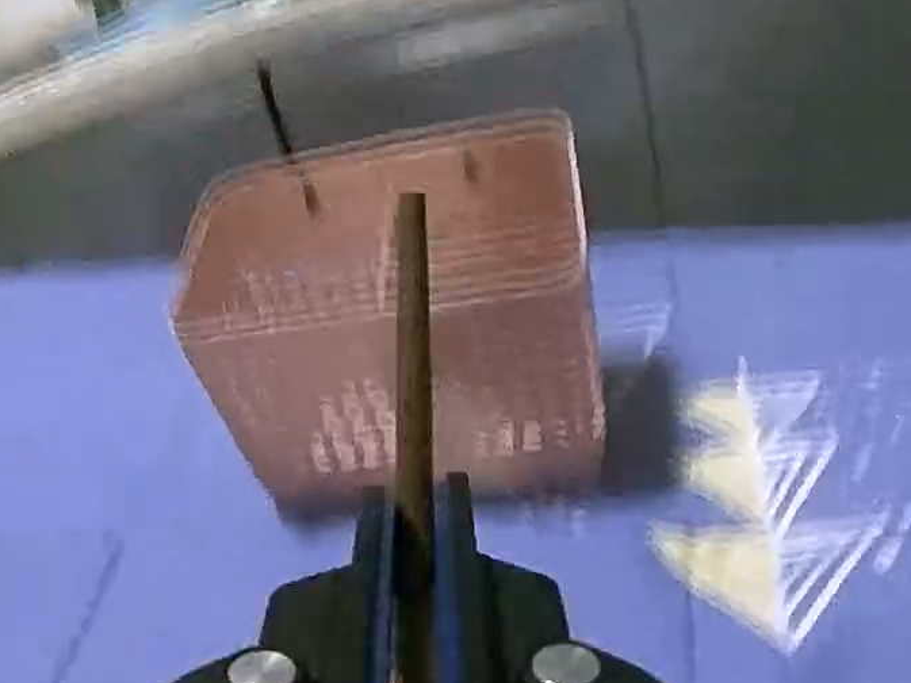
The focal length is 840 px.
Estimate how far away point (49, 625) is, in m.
0.34
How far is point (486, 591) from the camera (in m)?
0.08
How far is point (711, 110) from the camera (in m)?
0.85
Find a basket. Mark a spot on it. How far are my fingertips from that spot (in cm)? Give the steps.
Where the fingertips would meet: pixel (423, 538), depth ≈ 12.9 cm
Basket: pixel (523, 342), depth ≈ 30.4 cm
Ahead = object depth - fingertip depth = 30.4 - 12.9 = 17.5 cm
Right of the fingertips ≈ 3.8 cm
Down from the fingertips ≈ -2.4 cm
Total distance = sqrt(ahead^2 + right^2 + down^2) = sqrt(17.5^2 + 3.8^2 + (-2.4)^2) = 18.1 cm
